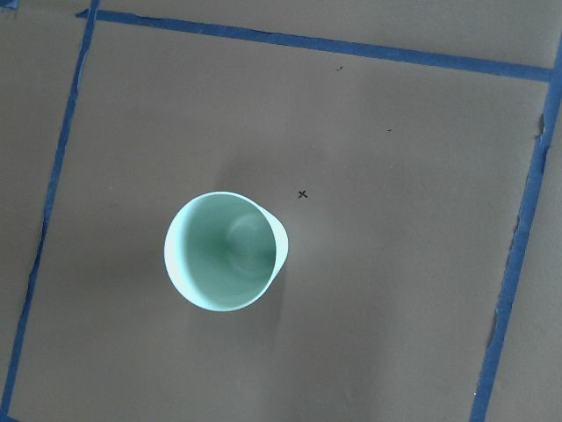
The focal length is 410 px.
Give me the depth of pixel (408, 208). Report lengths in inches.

12.3 in.

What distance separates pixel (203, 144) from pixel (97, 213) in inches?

4.7 in.

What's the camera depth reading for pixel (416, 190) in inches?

12.3 in.

